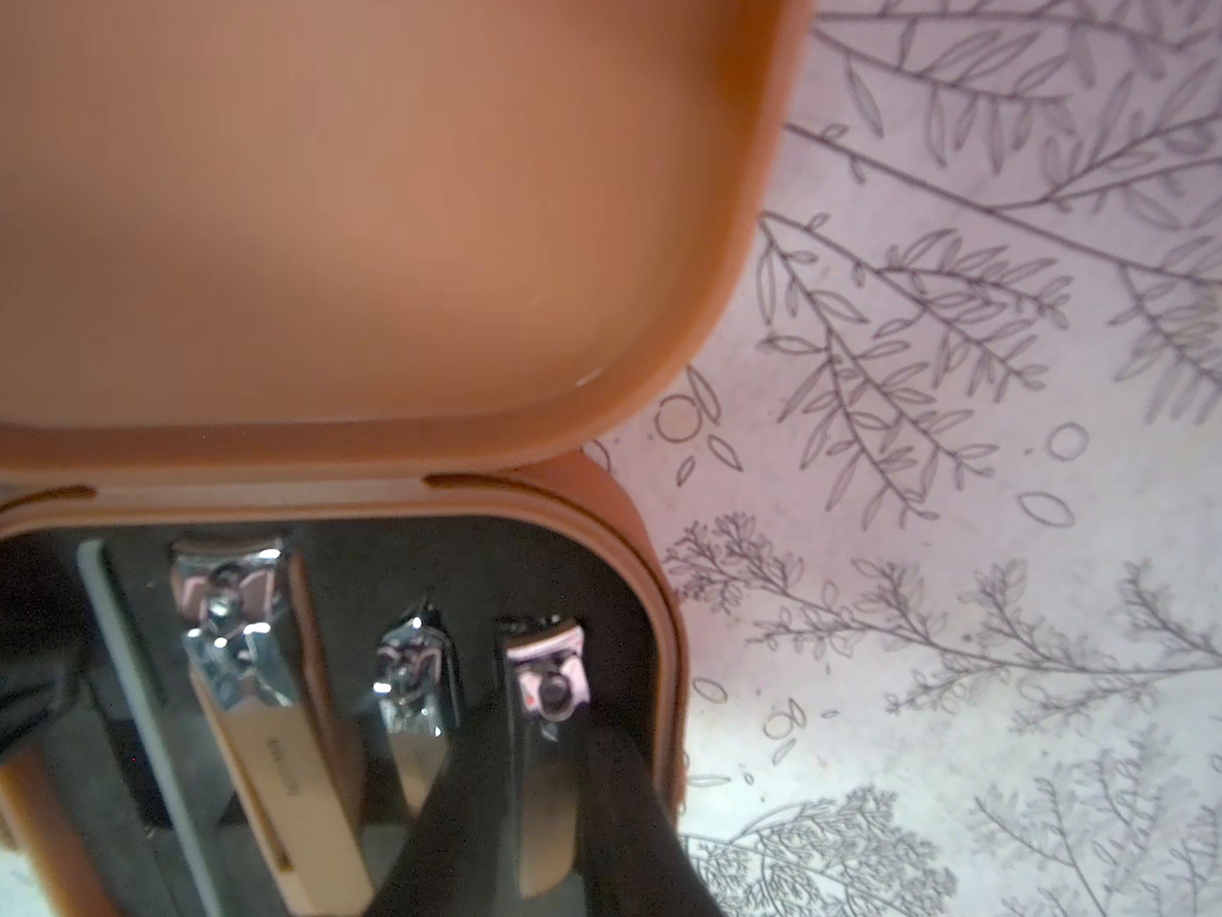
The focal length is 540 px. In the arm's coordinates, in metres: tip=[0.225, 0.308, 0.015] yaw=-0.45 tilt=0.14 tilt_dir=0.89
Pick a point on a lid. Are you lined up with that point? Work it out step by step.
Lid: pixel (309, 212)
Going straight down, the gripper lands at: (542, 739)
Error right in the image ≈ -0.030 m
Error up in the image ≈ 0.081 m
Image right, in the arm's axes = (cos(yaw), sin(yaw)) = (cos(-0.45), sin(-0.45)) = (0.900, -0.435)
Image up, in the arm's axes = (-sin(yaw), cos(yaw)) = (0.435, 0.900)
Move = error right * image right + error up * image up = -0.030 * (0.900, -0.435) + 0.081 * (0.435, 0.900) = (0.008, 0.086) m
New position = tip + move = (0.225, 0.308) + (0.008, 0.086) = (0.233, 0.394) m
Length of the move = sqrt(0.008^2 + 0.086^2) = 0.086 m
Lined up (within 0.02 m)? 0.086 >= 0.02, so no
